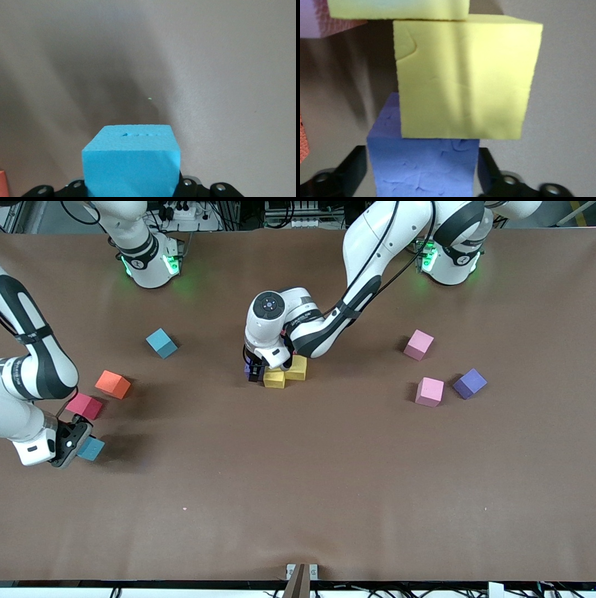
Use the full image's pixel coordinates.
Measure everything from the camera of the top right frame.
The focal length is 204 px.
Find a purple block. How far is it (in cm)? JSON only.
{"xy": [423, 169], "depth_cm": 11.6}
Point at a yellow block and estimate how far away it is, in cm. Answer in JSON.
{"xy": [465, 80], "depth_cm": 9.3}
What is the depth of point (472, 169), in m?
0.116
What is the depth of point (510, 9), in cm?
13.5
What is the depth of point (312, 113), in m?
0.170
